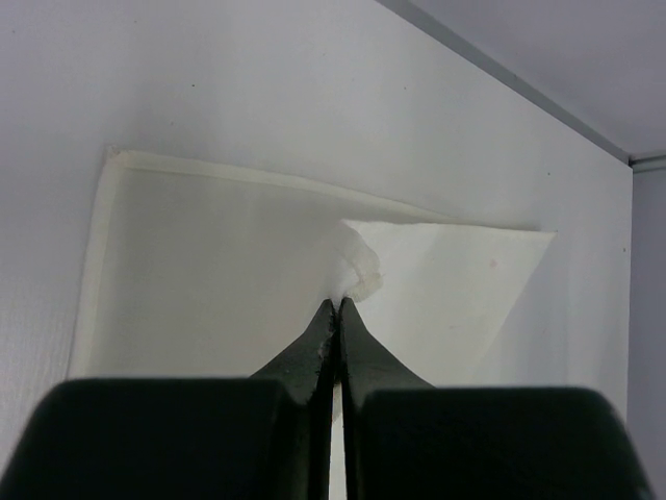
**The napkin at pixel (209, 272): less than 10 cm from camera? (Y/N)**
N

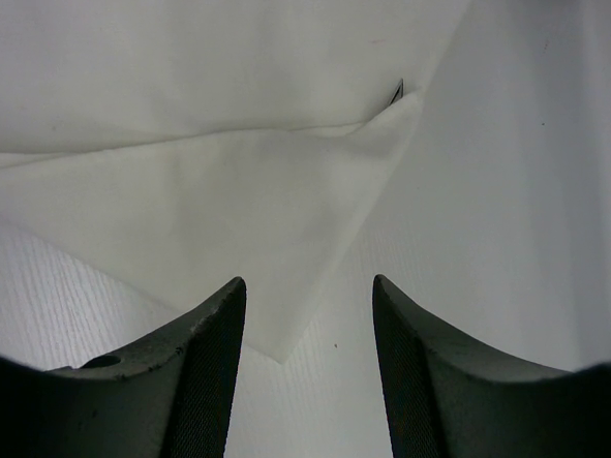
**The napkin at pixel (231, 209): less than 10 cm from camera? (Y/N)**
N

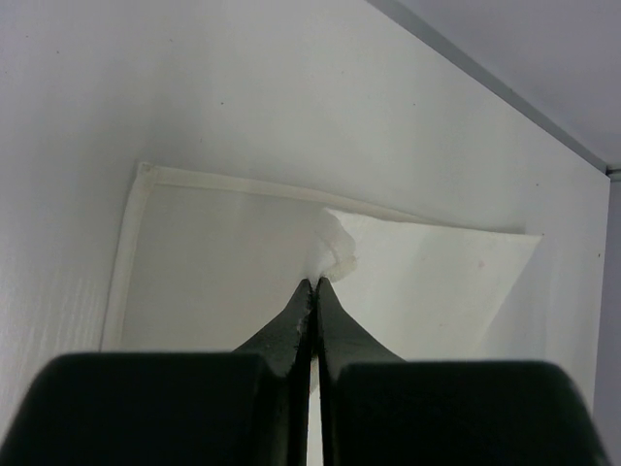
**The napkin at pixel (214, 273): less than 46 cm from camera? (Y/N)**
Y

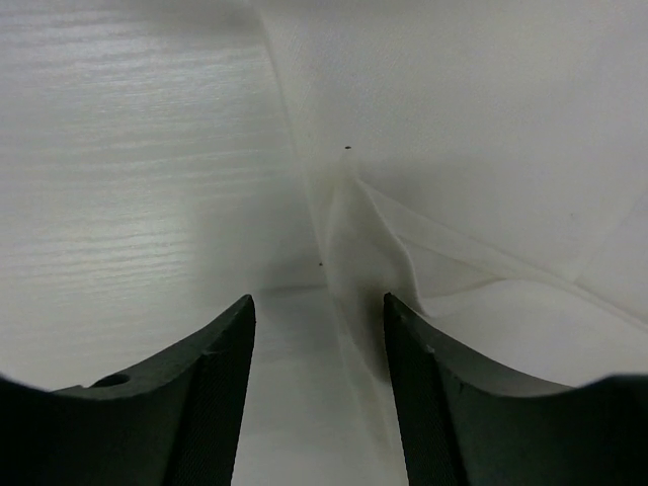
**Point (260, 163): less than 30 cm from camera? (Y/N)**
Y

